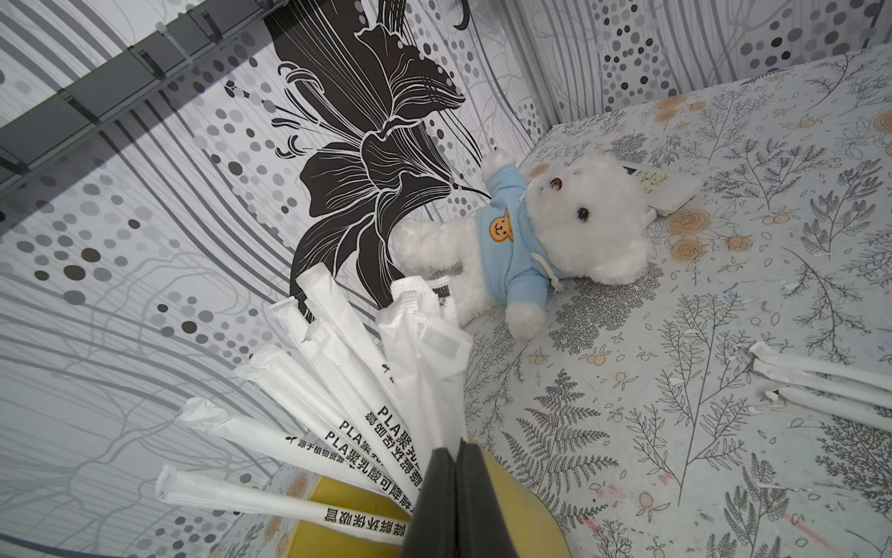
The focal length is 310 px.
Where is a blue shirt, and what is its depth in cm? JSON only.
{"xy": [515, 277], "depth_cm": 35.3}
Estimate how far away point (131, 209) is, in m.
0.361
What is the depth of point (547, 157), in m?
0.609
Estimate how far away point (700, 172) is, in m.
0.378
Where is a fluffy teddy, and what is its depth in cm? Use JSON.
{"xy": [553, 229], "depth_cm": 32.1}
